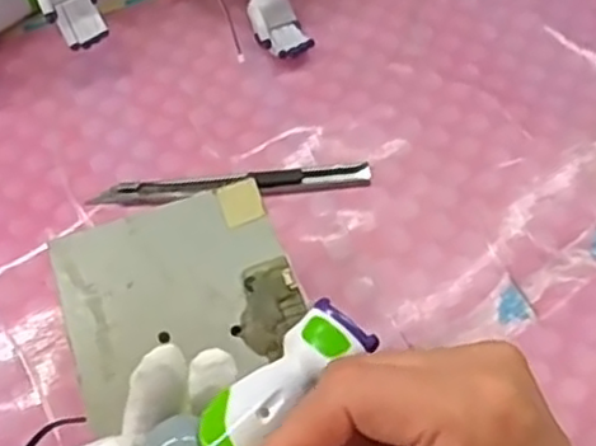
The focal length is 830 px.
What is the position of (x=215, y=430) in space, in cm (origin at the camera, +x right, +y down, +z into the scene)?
(-2.6, 6.4, 25.8)

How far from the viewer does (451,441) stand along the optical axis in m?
0.218

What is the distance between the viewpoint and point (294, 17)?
46.6 centimetres

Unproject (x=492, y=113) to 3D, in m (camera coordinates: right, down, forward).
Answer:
(0.102, -0.057, 0.439)

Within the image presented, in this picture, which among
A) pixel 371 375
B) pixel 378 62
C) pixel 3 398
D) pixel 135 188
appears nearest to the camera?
pixel 371 375

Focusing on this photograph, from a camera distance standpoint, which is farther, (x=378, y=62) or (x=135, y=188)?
(x=378, y=62)

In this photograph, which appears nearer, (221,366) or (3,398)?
(221,366)

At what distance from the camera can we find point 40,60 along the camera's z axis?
469 mm

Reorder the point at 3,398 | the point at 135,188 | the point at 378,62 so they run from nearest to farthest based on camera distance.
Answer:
the point at 3,398 → the point at 135,188 → the point at 378,62

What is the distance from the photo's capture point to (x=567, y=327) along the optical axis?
376 millimetres

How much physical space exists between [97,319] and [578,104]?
274mm

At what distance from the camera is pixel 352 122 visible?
17.28 inches

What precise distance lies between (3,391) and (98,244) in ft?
0.286

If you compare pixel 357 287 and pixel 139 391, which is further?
pixel 357 287

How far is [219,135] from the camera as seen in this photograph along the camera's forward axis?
436 millimetres

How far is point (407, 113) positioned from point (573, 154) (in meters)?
0.086

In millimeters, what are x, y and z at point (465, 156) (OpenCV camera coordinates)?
(85, -33, 424)

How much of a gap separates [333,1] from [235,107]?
0.313 feet

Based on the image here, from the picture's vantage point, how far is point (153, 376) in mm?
266

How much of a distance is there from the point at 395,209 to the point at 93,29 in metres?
0.189

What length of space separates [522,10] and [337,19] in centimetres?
10.5

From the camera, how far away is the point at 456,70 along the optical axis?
45.6 cm

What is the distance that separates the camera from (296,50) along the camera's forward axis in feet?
1.503
